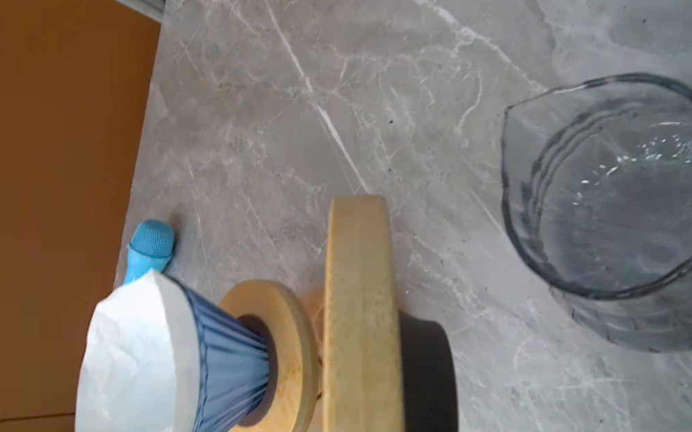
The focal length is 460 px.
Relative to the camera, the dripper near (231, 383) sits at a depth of 225 mm.
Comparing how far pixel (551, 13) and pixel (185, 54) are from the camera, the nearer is pixel (551, 13).
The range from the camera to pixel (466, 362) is 284 mm.
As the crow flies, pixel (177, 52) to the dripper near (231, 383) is 569 mm.
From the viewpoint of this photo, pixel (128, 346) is 260 mm away.
